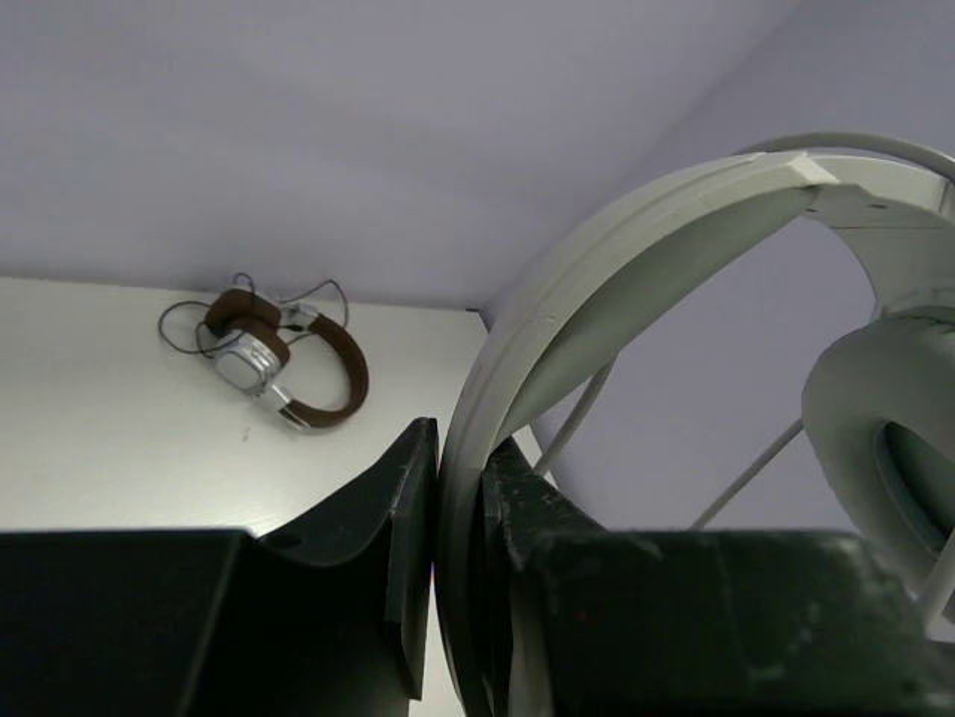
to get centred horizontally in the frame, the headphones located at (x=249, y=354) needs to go right.
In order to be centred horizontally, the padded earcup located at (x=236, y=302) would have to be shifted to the right.
